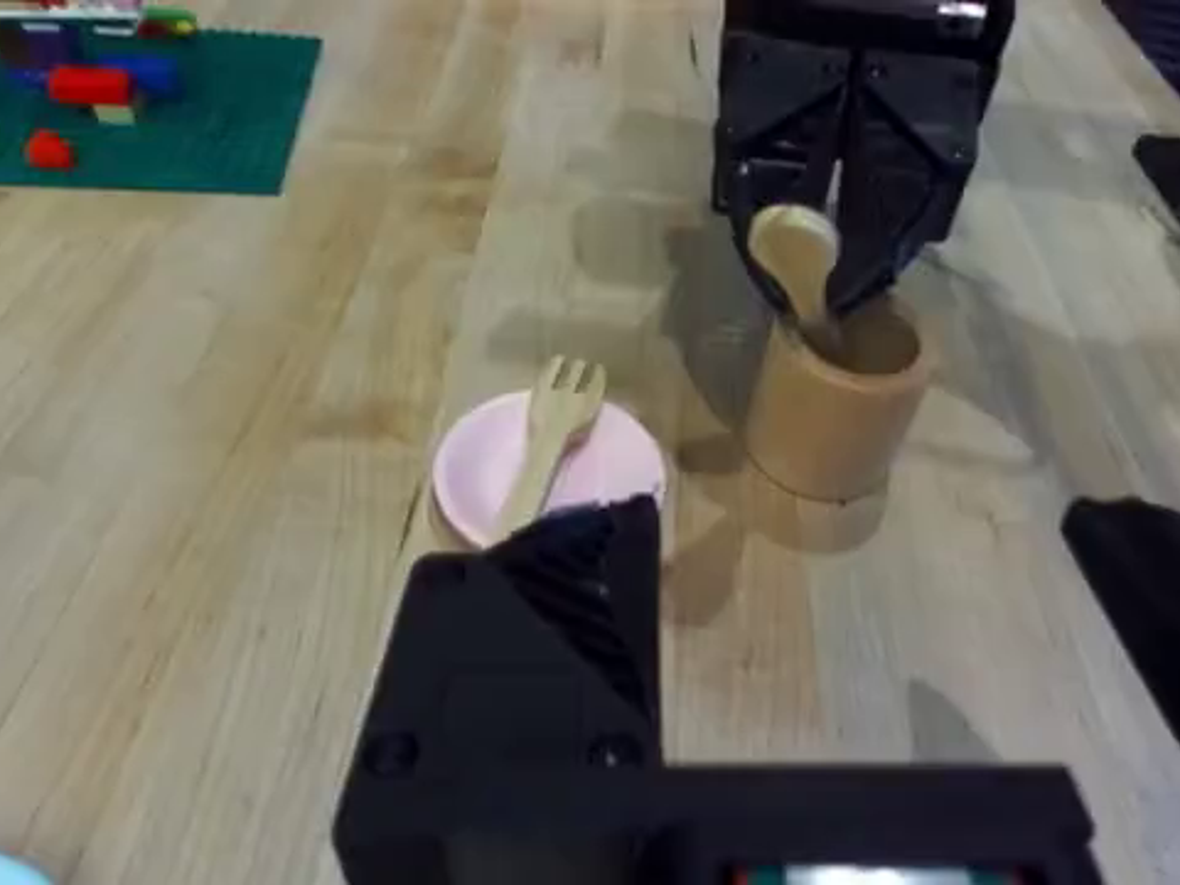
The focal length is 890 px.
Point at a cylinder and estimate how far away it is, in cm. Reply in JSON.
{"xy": [834, 404], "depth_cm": 30.1}
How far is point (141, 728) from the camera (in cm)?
24.6
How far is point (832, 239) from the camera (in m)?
0.250
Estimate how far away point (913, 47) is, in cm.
31.2
